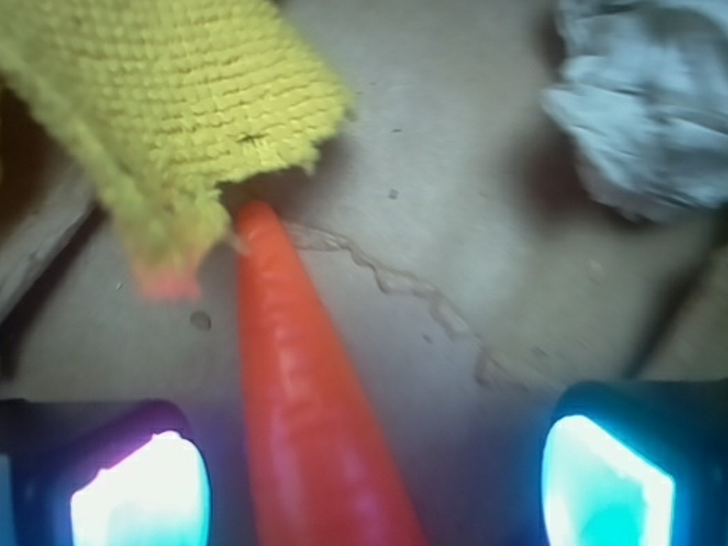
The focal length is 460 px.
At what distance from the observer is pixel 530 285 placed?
2.85 inches

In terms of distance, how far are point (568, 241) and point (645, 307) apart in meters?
0.017

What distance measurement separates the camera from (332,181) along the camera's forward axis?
0.238ft

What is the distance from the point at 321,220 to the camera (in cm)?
7.2

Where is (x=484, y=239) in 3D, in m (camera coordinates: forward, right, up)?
(0.073, 0.019, 0.005)

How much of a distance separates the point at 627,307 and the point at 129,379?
78mm

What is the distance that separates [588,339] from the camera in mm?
72

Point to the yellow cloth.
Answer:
[136,79]

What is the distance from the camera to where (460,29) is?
2.84 inches

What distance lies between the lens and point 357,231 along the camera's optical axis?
2.85 inches

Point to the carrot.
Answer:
(310, 428)

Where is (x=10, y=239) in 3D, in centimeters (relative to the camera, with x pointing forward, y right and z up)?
(6.5, -5.4, 0.5)

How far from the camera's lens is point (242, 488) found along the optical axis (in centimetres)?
7.6

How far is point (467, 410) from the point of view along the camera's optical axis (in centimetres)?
6.9

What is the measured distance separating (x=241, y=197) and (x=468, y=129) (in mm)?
38
